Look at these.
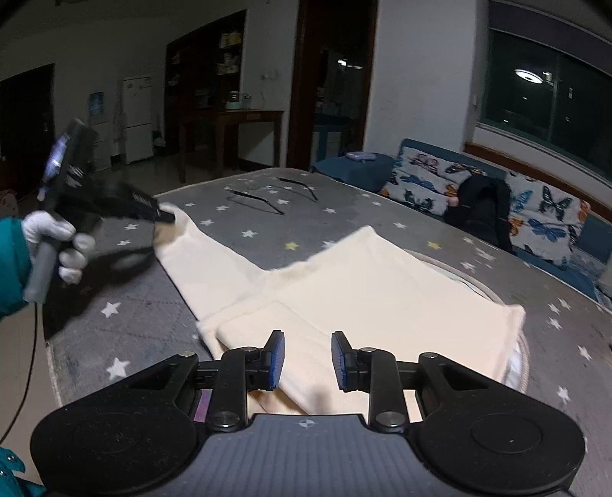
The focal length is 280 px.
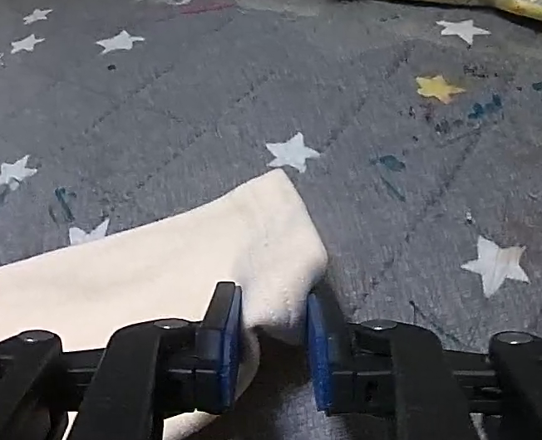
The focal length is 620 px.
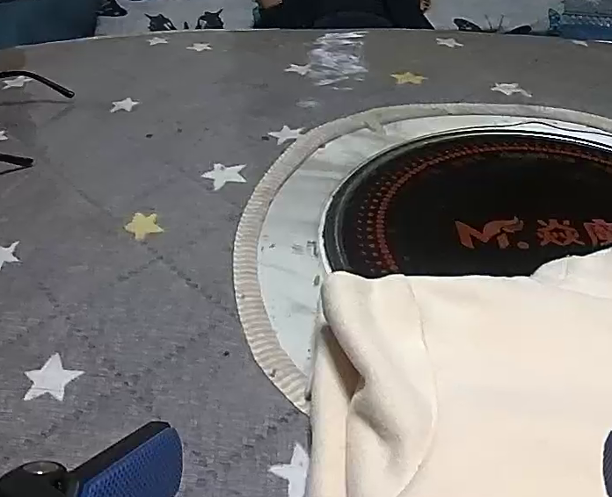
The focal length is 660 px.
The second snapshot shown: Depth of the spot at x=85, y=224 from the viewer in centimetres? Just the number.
23
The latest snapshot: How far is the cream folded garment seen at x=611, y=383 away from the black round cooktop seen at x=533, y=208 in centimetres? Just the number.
15
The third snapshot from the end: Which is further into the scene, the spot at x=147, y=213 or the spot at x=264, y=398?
spot at x=147, y=213
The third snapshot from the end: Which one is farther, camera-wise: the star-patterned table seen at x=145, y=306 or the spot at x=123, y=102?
spot at x=123, y=102
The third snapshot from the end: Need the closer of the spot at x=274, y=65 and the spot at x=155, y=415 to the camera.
spot at x=155, y=415
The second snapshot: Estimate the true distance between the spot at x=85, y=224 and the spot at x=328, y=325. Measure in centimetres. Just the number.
15
